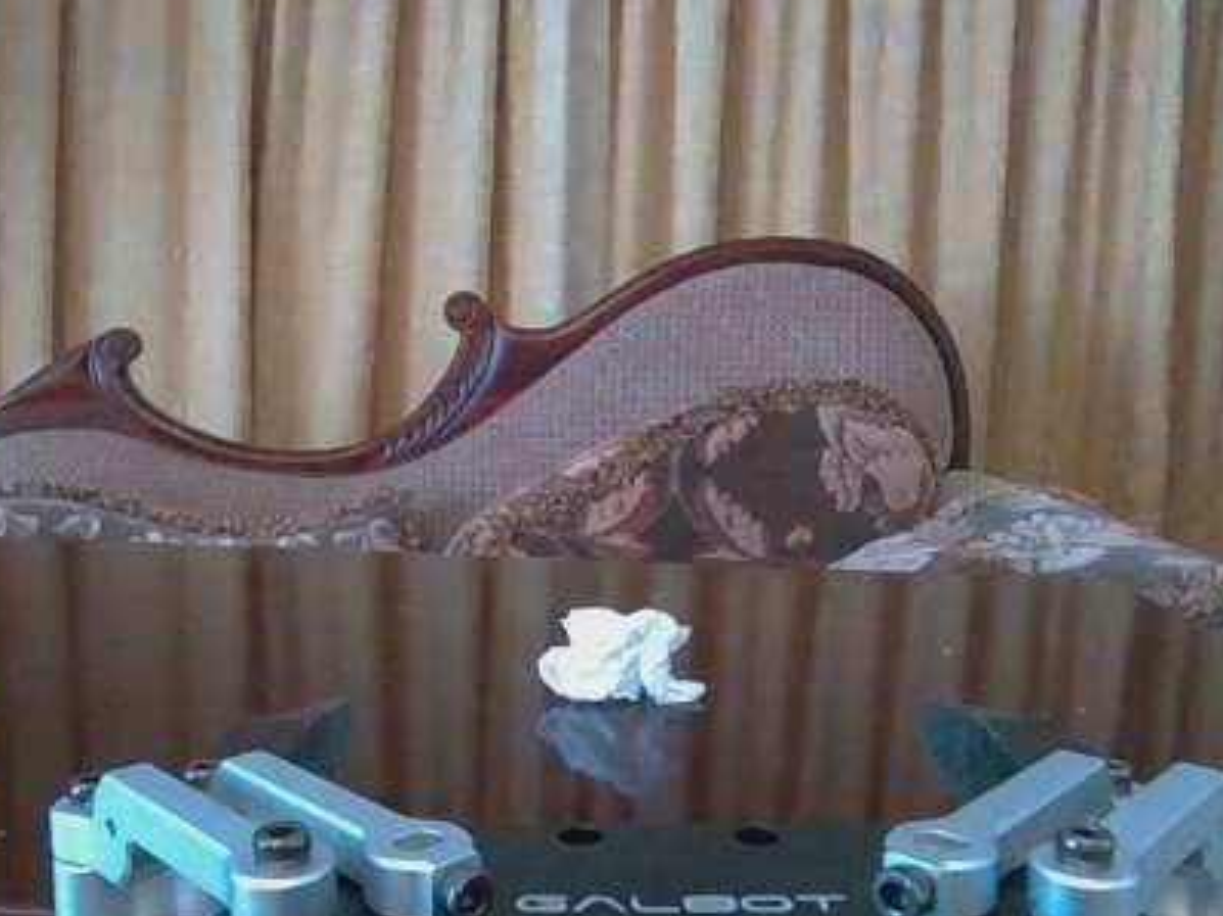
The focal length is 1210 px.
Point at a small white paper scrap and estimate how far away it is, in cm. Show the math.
Position in the image: (617, 654)
Endpoints: (620, 698), (623, 612)
Size in the image = sqrt((623 - 620)**2 + (698 - 612)**2) = 86 px
True size ~ 3.5 cm
Depth = focal length * true size / size in the image = 1210 * 3.5 / 86 = 49.2 cm
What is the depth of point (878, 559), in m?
1.42
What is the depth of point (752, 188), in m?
2.46
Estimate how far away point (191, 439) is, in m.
1.93
